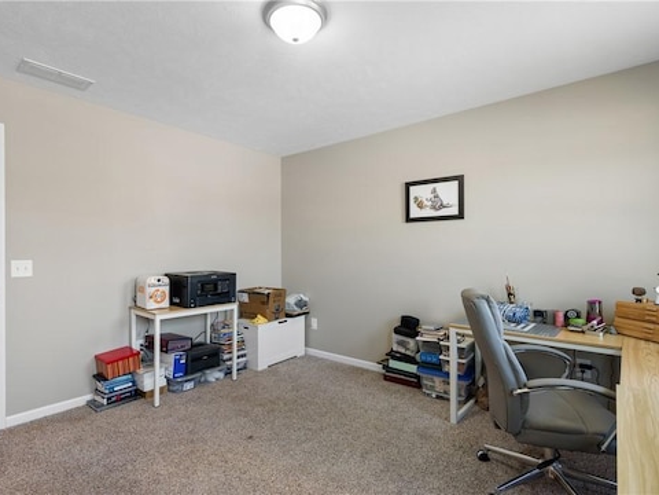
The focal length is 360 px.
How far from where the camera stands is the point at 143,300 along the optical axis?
2866 millimetres

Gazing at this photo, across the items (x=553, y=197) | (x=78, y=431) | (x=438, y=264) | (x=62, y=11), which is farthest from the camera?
(x=438, y=264)

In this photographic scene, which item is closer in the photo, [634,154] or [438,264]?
[634,154]

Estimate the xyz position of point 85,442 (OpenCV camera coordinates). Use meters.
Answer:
(-1.54, 1.23, 2.17)

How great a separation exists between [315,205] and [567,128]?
237 centimetres

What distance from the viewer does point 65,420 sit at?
2434 mm

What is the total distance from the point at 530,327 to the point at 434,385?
901 mm

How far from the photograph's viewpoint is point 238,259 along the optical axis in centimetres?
393

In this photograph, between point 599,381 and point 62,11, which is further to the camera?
point 599,381

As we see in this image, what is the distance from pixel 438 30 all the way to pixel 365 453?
2.44 meters

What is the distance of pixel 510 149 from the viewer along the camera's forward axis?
9.51ft

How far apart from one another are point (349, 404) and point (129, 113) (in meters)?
3.01

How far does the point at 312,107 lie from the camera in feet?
9.67

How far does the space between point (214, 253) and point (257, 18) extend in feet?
7.95

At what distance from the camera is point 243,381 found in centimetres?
325

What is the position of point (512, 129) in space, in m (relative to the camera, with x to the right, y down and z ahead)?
(1.42, -0.92, 2.88)

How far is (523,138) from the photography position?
2839mm

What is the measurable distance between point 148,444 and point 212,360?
3.27 ft

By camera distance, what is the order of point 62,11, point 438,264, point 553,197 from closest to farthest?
point 62,11 < point 553,197 < point 438,264

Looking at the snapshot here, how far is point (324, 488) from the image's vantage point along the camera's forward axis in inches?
72.4

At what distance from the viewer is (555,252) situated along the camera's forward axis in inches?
107

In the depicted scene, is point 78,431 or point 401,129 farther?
point 401,129

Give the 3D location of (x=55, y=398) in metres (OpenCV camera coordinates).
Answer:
(-2.04, 1.12, 2.54)
